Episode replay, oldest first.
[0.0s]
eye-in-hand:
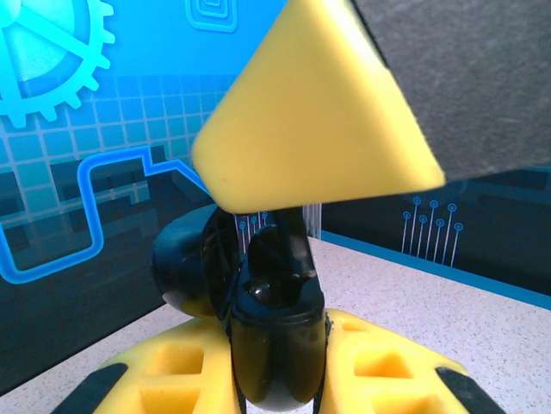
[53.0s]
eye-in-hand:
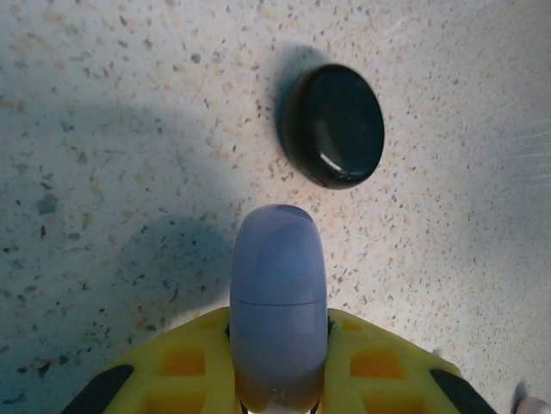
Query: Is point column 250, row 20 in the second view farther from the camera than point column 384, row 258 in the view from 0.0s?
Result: Nope.
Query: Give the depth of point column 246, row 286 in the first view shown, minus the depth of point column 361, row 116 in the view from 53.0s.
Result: -6.2 centimeters.
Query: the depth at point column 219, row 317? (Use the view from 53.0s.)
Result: 8.4 centimeters.
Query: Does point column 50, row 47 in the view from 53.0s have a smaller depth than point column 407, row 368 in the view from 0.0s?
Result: Nope.
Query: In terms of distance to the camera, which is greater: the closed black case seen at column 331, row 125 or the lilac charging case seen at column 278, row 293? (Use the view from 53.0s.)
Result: The closed black case.
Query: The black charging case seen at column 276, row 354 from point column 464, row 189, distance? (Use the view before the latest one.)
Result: 72.7 centimeters.
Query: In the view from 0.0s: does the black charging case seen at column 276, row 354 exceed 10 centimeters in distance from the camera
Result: Nope.
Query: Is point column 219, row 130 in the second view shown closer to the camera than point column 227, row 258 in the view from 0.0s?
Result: Nope.
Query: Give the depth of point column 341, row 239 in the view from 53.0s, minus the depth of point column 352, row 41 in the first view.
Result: 10.7 centimeters.
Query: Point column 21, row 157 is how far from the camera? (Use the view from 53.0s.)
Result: 7.9 centimeters.
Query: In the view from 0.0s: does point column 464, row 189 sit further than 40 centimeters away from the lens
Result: Yep.
